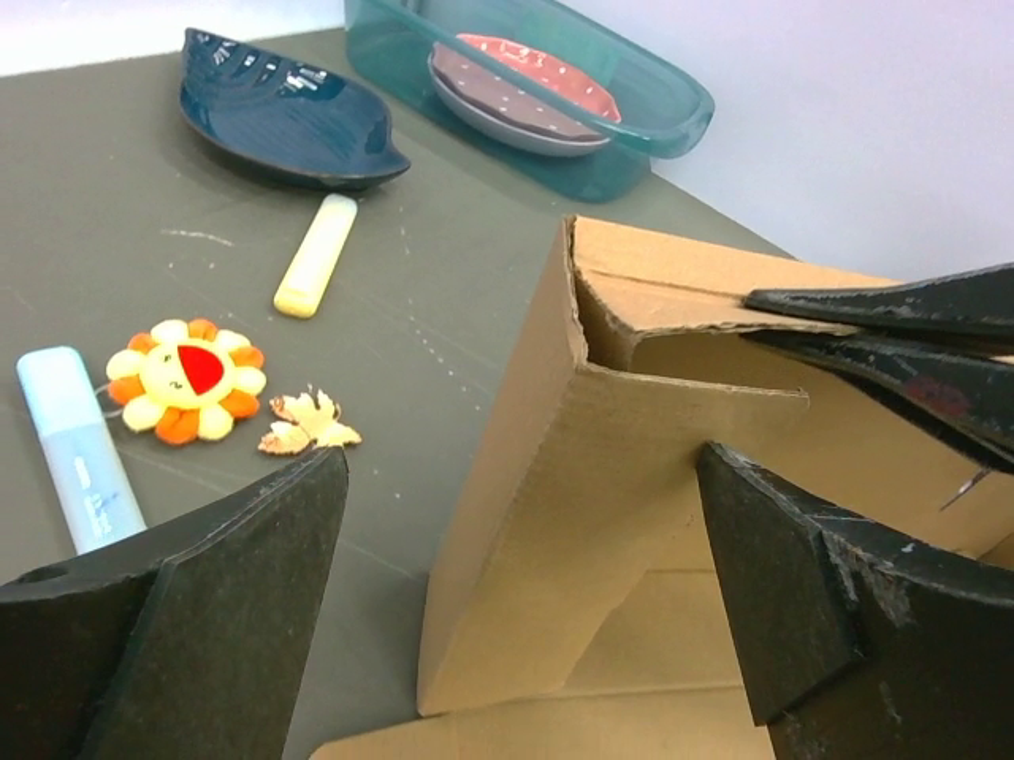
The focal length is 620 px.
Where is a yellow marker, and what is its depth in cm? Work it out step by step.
Location: (304, 284)
Edge pixels: (300, 247), (334, 264)
Size in the image = √((334 - 300)² + (264 - 247)²) = 38 px
True size ≈ 2.3 cm
Distance from the camera = focal length × true size / size in the image = 620 × 2.3 / 38 = 37.5 cm
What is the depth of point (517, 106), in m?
0.55
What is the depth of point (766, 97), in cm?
62.1
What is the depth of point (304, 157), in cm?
44.1
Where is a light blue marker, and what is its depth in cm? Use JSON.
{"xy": [86, 467], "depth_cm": 24.4}
